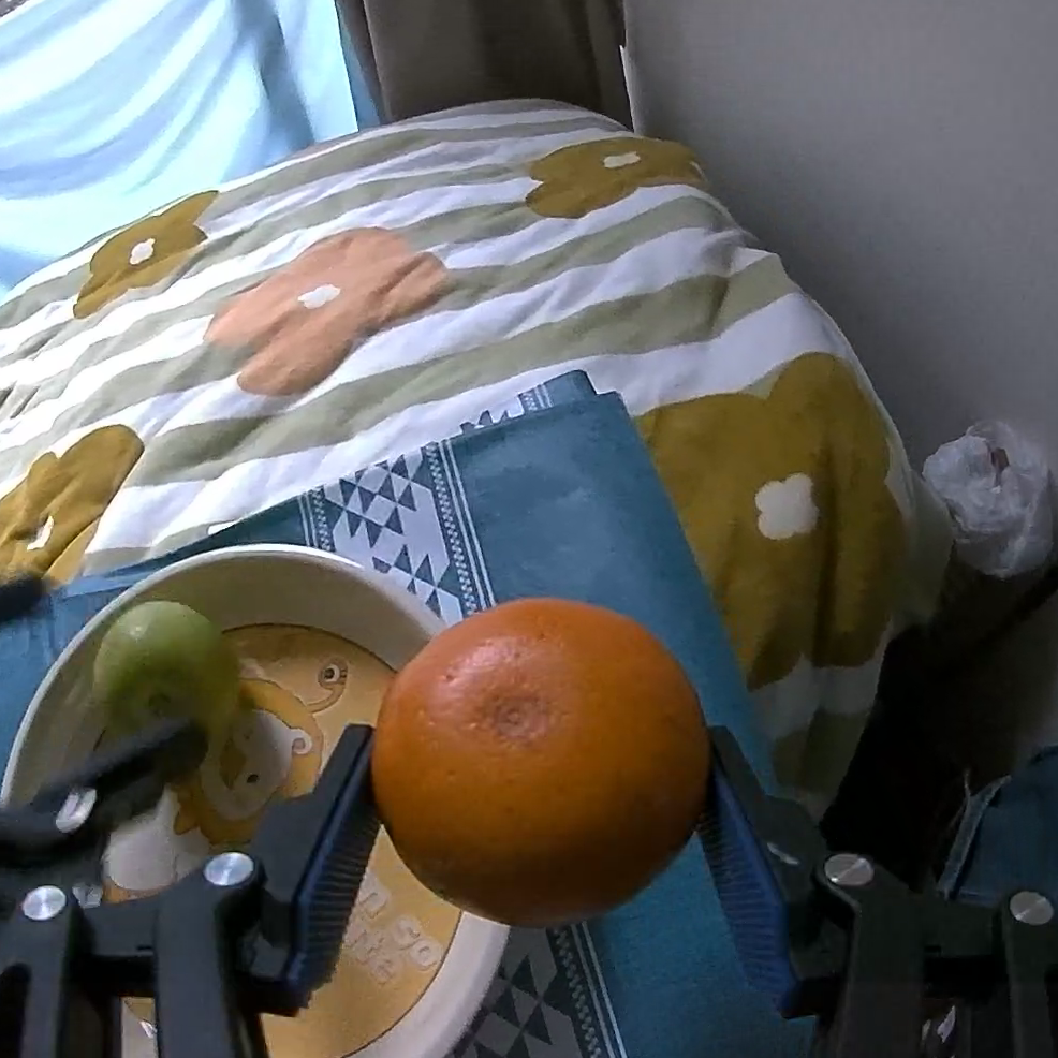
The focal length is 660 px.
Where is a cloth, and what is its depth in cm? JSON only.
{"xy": [188, 61], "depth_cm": 88.1}
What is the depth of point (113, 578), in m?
0.270
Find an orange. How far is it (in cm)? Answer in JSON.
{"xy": [540, 759], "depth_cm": 9.0}
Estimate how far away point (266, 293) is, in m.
0.687
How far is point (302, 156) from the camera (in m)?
0.870
